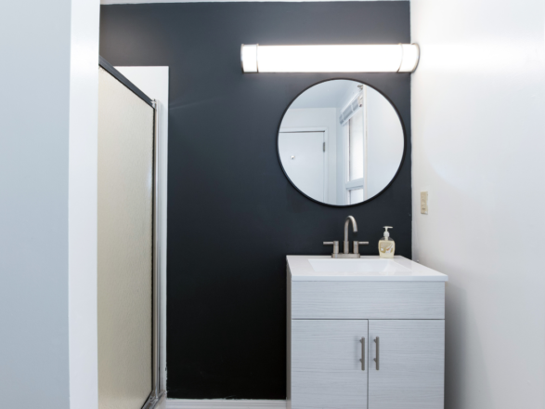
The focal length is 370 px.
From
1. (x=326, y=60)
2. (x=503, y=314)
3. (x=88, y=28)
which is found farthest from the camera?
(x=326, y=60)

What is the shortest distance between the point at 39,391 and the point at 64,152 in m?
0.44

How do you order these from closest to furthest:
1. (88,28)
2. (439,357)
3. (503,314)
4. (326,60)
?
(88,28), (503,314), (439,357), (326,60)

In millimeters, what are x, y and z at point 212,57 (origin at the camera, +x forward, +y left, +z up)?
(1778, 294, 716)

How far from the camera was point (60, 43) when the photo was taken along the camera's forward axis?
0.65 m

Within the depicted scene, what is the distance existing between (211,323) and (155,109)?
1.05 metres

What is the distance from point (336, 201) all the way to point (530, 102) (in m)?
0.94

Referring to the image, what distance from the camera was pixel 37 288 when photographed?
66cm

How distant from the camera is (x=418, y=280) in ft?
4.06

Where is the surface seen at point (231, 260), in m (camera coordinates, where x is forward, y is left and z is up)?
(1.77, 0.20, -0.27)

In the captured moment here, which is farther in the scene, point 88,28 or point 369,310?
point 369,310

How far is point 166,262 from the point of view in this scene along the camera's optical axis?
1761mm

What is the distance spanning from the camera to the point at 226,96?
5.82 feet

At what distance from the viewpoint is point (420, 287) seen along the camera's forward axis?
4.06ft

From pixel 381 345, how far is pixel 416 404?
23 cm

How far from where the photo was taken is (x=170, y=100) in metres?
1.77

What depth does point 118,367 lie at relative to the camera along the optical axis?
126 centimetres

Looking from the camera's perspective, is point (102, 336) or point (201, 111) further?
point (201, 111)

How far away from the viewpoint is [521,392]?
3.11 feet

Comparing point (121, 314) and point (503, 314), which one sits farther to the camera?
point (121, 314)

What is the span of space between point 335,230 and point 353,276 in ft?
1.73

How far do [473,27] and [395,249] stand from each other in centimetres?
97

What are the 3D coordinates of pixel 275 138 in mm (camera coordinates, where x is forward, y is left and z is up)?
(1769, -13, 316)
